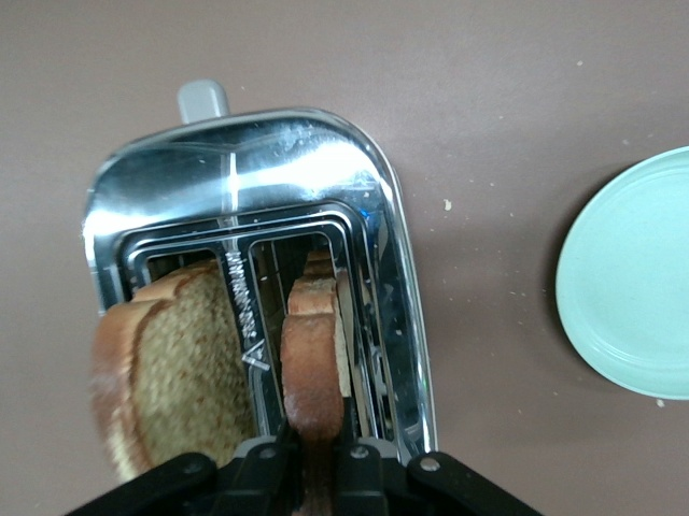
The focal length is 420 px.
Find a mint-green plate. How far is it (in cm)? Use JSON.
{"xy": [622, 268], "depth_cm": 33.6}
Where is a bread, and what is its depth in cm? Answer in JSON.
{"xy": [168, 382], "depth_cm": 17.5}
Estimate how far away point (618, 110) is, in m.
0.322
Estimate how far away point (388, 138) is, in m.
0.346
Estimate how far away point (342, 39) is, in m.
0.336
